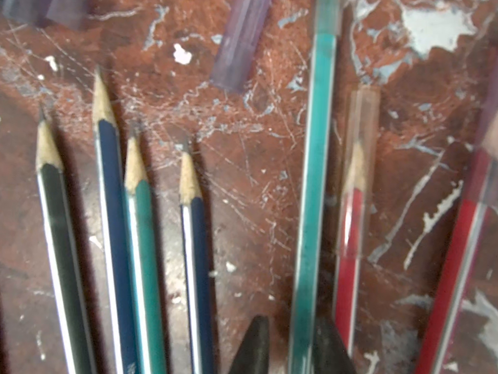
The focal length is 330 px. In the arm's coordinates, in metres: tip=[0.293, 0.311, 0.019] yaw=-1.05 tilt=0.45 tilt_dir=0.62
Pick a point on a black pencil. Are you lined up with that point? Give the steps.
Black pencil: at (50, 169)
Where the gripper would land: (293, 318)
Error right in the picture ~ -0.075 m
Error up in the picture ~ 0.042 m
Picture right, in the arm's axes = (cos(yaw), sin(yaw)) = (cos(-1.05), sin(-1.05)) = (0.498, -0.867)
Picture up, in the arm's axes = (-sin(yaw), cos(yaw)) = (0.867, 0.498)
Move = error right * picture right + error up * picture up = -0.075 * (0.498, -0.867) + 0.042 * (0.867, 0.498) = (-0.001, 0.086) m
New position = tip + move = (0.293, 0.311) + (-0.001, 0.086) = (0.292, 0.397) m
Length of the move = sqrt((-0.001)**2 + 0.086**2) = 0.086 m
Lined up (within 0.02 m)? 0.086 >= 0.02, so no
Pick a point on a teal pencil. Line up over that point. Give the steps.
Teal pencil: at (144, 265)
Where the gripper would land: (293, 318)
Error right in the picture ~ -0.046 m
Error up in the picture ~ 0.015 m
Picture right, in the arm's axes = (cos(yaw), sin(yaw)) = (cos(-1.05), sin(-1.05)) = (0.498, -0.867)
Picture up, in the arm's axes = (-sin(yaw), cos(yaw)) = (0.867, 0.498)
Move = error right * picture right + error up * picture up = -0.046 * (0.498, -0.867) + 0.015 * (0.867, 0.498) = (-0.010, 0.047) m
New position = tip + move = (0.293, 0.311) + (-0.010, 0.047) = (0.283, 0.358) m
Length of the move = sqrt((-0.010)**2 + 0.047**2) = 0.048 m
Lined up to begin with (within 0.02 m)? 0.048 >= 0.02, so no
